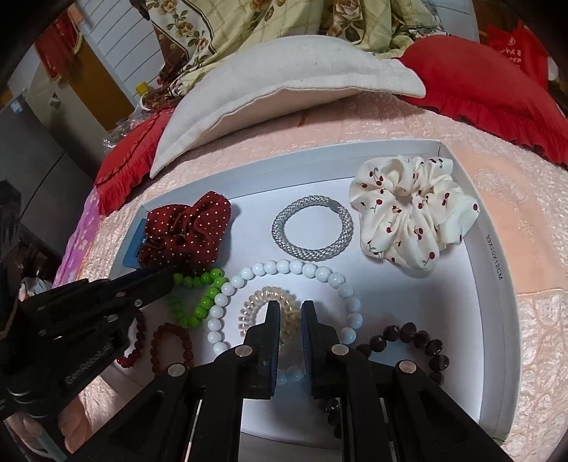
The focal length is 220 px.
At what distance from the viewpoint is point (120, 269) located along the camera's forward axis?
201 mm

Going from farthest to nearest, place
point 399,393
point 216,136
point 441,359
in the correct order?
point 216,136 > point 441,359 > point 399,393

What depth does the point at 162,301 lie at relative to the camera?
176 millimetres

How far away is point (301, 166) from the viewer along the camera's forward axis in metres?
0.17

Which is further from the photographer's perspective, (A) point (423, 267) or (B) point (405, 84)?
(B) point (405, 84)

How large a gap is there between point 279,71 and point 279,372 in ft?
0.94

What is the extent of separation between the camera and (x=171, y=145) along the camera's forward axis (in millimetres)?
285

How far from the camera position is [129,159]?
12.32 inches

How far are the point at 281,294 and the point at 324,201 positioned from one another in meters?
0.08

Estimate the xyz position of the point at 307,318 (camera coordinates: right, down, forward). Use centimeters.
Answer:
(1.0, 3.1, 10.1)

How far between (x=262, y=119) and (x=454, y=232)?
27.2 cm

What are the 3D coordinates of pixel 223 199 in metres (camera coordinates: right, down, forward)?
(-0.056, -0.048, 0.186)

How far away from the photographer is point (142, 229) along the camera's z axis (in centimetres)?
21.0

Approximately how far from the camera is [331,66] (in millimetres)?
169

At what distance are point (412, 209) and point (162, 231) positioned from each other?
0.631 ft

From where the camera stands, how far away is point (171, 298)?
17.0 cm

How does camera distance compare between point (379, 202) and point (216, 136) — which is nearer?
point (379, 202)

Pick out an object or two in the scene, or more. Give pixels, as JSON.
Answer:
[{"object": "white bead bracelet", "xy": [284, 266]}, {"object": "clear coil tie", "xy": [269, 298]}]
